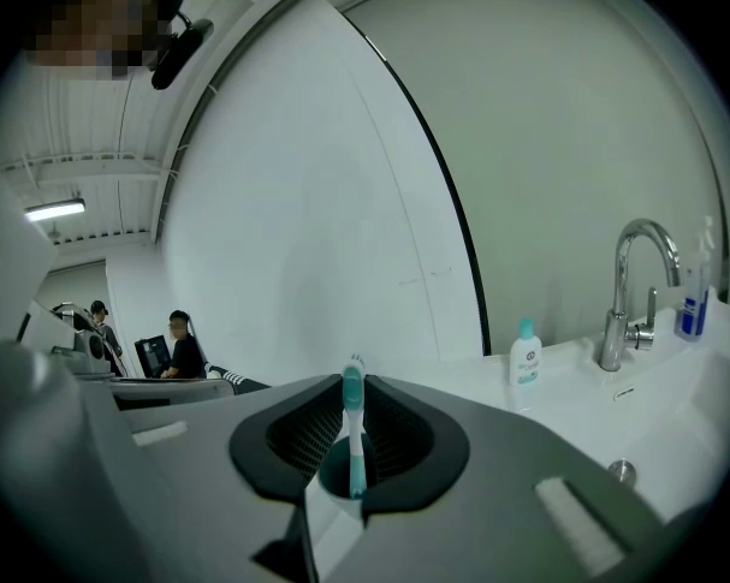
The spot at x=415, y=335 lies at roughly 40.4 centimetres from the camera.
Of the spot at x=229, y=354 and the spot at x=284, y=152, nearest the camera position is the spot at x=284, y=152.
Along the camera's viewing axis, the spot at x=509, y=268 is 33.9 centimetres out.
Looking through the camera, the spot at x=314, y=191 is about 45.4 centimetres away.
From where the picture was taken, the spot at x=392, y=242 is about 38.8 centimetres away.
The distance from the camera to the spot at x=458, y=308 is 35.2 centimetres.
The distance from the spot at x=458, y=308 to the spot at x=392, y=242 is 19.8 centimetres.
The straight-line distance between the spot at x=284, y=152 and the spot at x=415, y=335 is 68.1 centimetres.
